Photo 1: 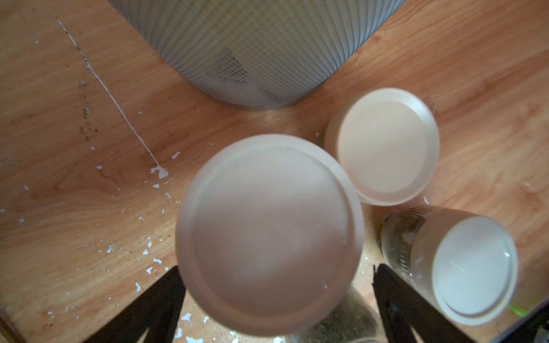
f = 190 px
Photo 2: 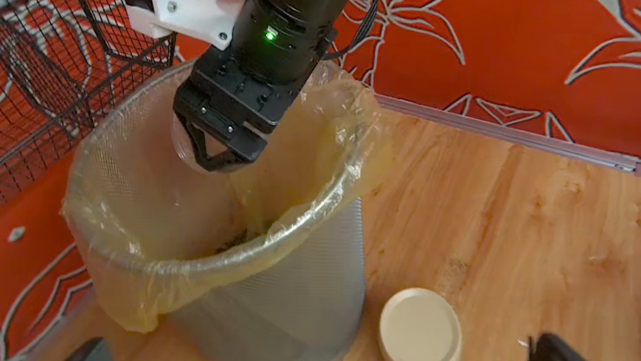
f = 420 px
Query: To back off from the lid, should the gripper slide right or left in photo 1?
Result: left
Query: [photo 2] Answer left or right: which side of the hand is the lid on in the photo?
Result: right
